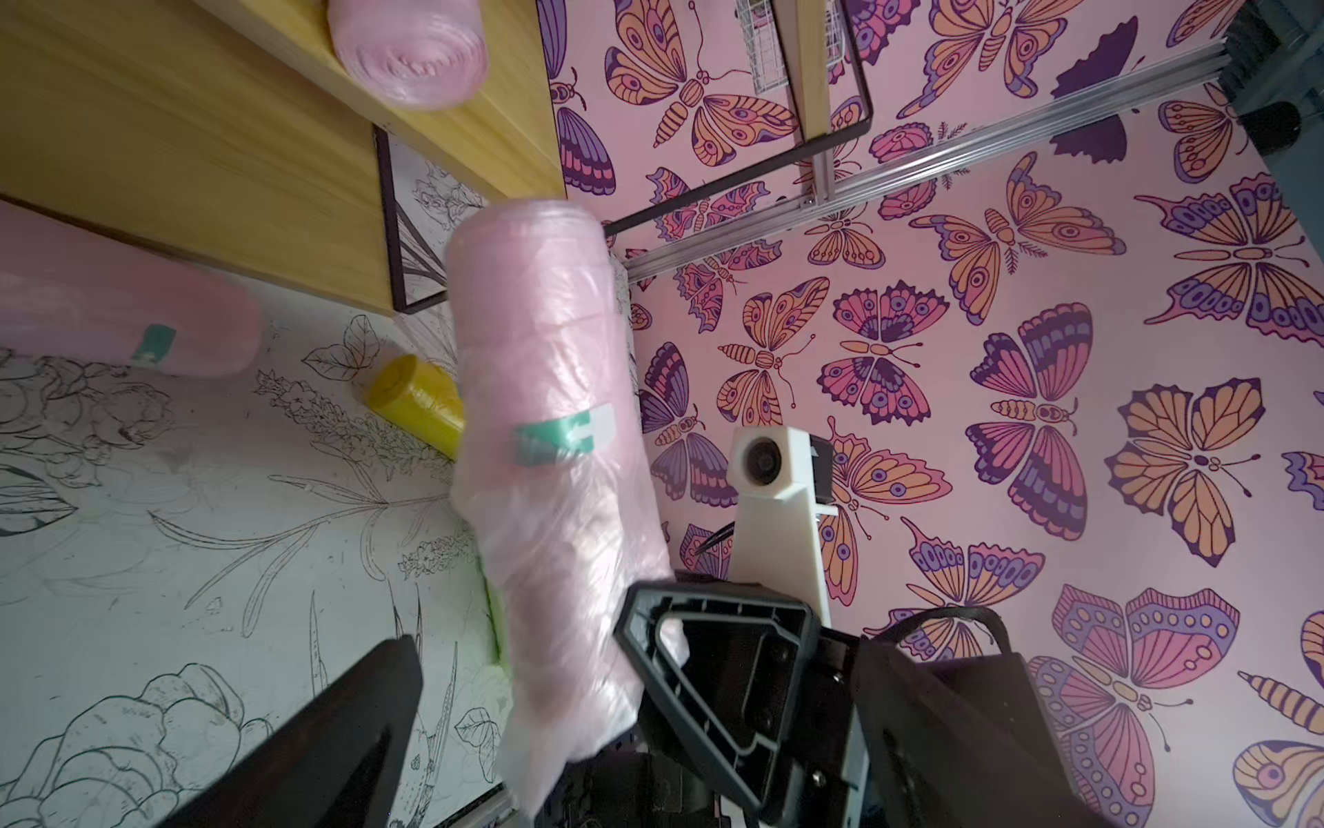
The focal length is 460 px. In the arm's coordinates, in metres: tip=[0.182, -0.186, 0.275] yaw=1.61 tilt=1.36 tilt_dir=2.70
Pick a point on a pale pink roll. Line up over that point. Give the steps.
Pale pink roll: at (553, 430)
Going straight down, the gripper lands at: (39, 699)
Gap right in the image ≈ -0.015 m (measured in the arm's xy plane; from this camera angle, the point appears right of the landing spot)
Gap up in the image ≈ 0.049 m
Image right, in the arm's axes = (cos(yaw), sin(yaw)) = (cos(1.61), sin(1.61)) = (-0.039, 0.999)
Image up, in the arm's axes = (-sin(yaw), cos(yaw)) = (-0.999, -0.039)
Move = gap right · image right + gap up · image up = -0.015 · (-0.039, 0.999) + 0.049 · (-0.999, -0.039) = (-0.048, -0.017) m
New position = tip + move = (0.182, -0.186) + (-0.048, -0.017) = (0.134, -0.203) m
Length of the move = √((-0.048)² + (-0.017)²) = 0.051 m
Lined up before the move (within 0.02 m)? 0.051 ≥ 0.02, so no
